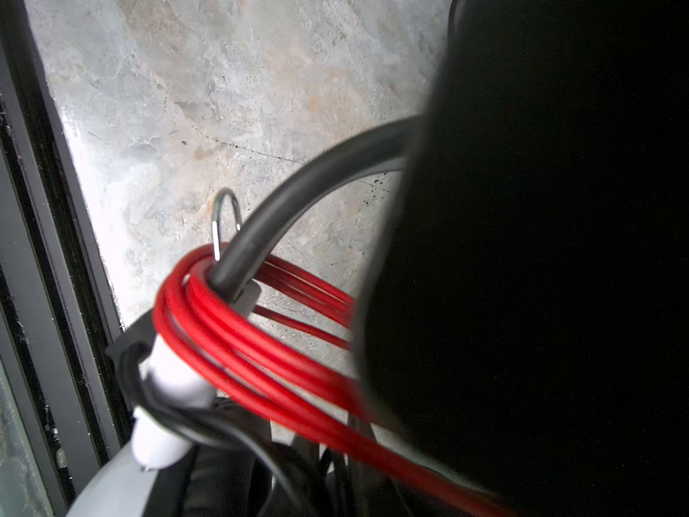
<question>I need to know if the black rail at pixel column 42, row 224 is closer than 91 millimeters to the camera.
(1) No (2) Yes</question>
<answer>(1) No</answer>
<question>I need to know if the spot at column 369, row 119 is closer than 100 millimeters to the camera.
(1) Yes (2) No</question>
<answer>(2) No</answer>
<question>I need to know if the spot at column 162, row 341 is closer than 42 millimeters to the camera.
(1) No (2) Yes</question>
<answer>(1) No</answer>
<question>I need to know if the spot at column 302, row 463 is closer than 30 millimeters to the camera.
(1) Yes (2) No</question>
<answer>(2) No</answer>
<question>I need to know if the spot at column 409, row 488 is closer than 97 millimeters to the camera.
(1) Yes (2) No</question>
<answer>(1) Yes</answer>
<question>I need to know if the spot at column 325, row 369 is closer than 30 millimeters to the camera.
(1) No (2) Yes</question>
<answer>(1) No</answer>
